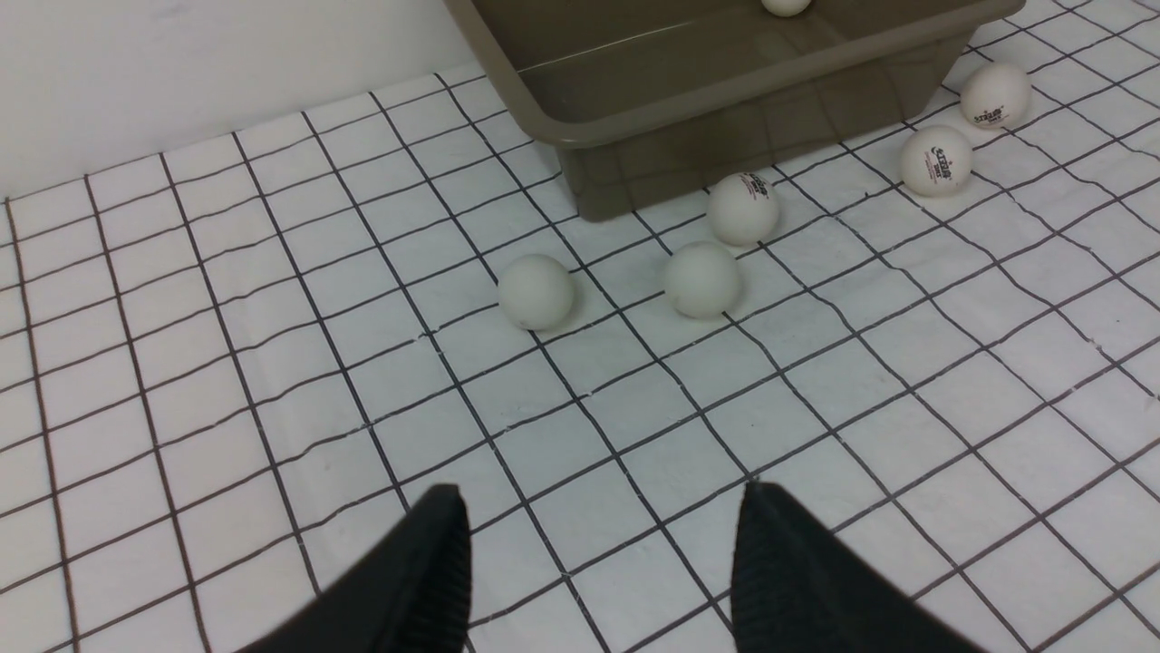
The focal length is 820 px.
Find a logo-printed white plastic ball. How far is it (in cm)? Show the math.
Position in the image: (997, 89)
Endpoints: (995, 63), (995, 128)
Size in pixels = 128 - 63 = 65 px
Real size: about 3.9 cm
Depth = focal length * real size / size in pixels = 820 * 3.9 / 65 = 49.2 cm
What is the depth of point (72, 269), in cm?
48.4
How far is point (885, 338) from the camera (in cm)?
42.5
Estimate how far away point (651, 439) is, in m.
0.393
